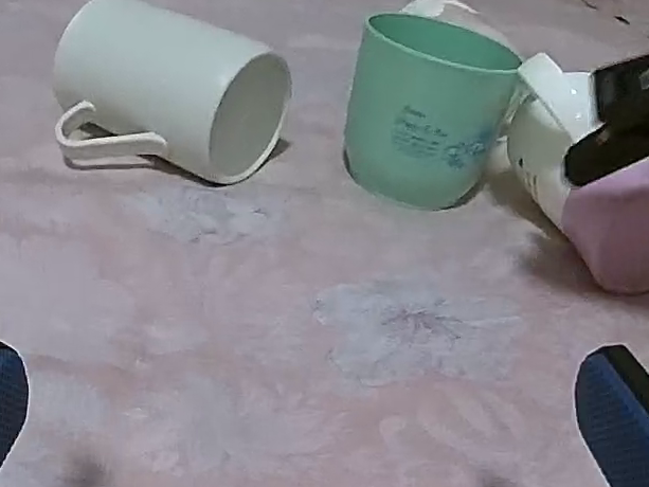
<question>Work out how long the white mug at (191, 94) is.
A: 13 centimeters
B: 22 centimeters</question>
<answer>A</answer>
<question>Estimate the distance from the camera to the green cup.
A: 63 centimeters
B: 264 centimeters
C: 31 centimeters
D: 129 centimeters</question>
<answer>C</answer>
